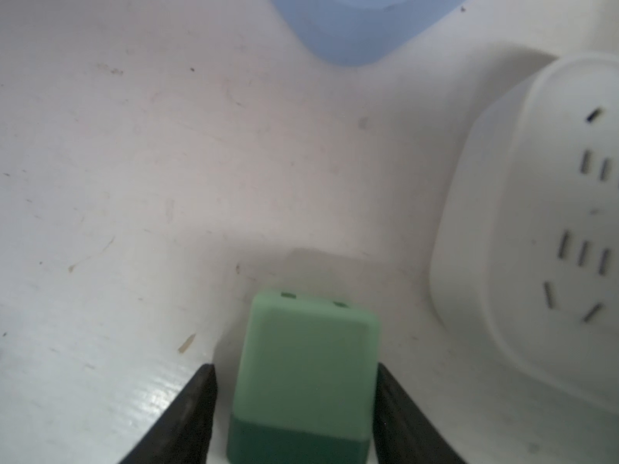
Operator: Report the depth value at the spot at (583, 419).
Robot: Roughly 11.0 centimeters.
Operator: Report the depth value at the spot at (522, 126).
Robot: Roughly 8.2 centimeters.
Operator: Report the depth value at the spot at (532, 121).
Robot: Roughly 8.2 centimeters.
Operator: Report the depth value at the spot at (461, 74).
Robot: Roughly 11.0 centimeters.
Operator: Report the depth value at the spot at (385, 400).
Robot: Roughly 7.9 centimeters.
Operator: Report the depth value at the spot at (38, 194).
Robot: Roughly 9.2 centimeters.
